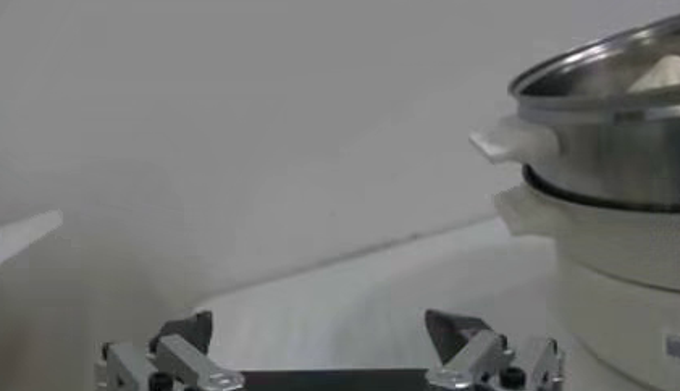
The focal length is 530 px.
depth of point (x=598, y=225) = 14.2 inches.
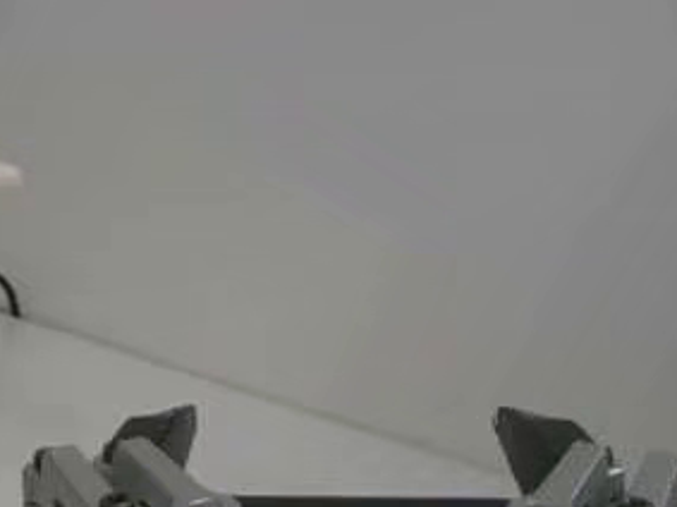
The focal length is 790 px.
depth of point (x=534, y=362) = 21.8 inches.
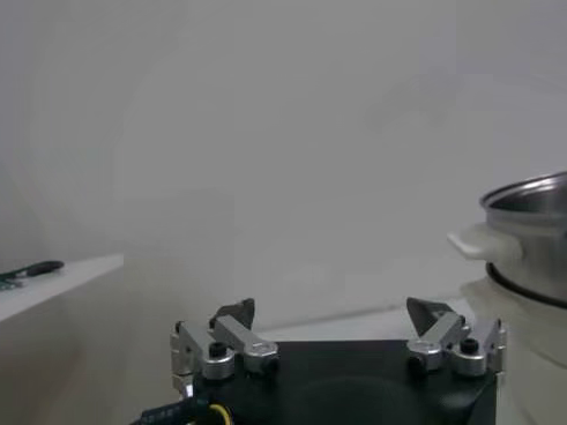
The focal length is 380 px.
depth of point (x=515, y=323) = 12.7 inches.
